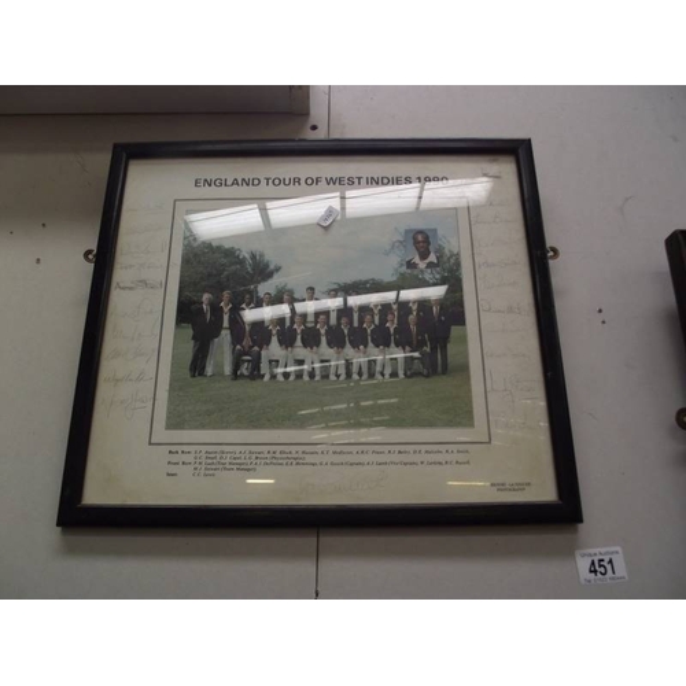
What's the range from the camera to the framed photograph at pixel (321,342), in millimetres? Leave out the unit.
665
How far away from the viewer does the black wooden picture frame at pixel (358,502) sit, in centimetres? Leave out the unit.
61
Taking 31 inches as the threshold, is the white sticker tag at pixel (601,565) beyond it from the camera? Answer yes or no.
no
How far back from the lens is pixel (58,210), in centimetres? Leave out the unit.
74
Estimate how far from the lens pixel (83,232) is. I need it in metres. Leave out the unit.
0.73
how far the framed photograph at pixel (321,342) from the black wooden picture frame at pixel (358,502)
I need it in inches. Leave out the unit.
7
